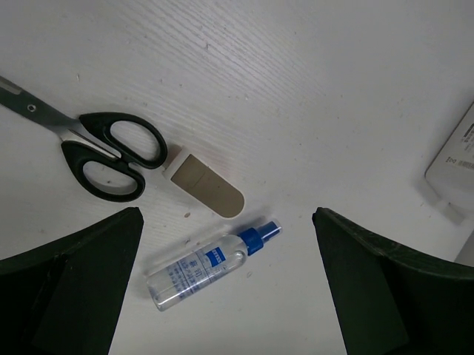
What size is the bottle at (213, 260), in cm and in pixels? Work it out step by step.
Physical span: about 13.1 cm
Opposite edges: (151, 296), (279, 223)
Span in the image = sqrt((279 - 151)^2 + (296 - 223)^2) = 147 px
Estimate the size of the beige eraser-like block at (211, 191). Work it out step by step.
Physical span: about 6.4 cm
Opposite edges: (173, 160), (238, 213)
Span in the image = sqrt((238 - 173)^2 + (213 - 160)^2) = 84 px
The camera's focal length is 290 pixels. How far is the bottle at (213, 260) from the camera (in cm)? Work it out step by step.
Depth = focal length * physical span / span in the image = 290 * 13.1 / 147 = 25.8 cm
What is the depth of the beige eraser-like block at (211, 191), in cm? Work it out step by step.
Depth = focal length * physical span / span in the image = 290 * 6.4 / 84 = 22.1 cm
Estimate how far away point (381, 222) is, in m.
0.393
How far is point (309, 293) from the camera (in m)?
0.375
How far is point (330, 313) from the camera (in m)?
0.416
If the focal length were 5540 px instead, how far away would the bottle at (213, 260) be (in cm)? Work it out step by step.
Depth = focal length * physical span / span in the image = 5540 * 13.1 / 147 = 493.7 cm
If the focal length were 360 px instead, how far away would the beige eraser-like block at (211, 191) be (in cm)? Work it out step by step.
Depth = focal length * physical span / span in the image = 360 * 6.4 / 84 = 27.4 cm
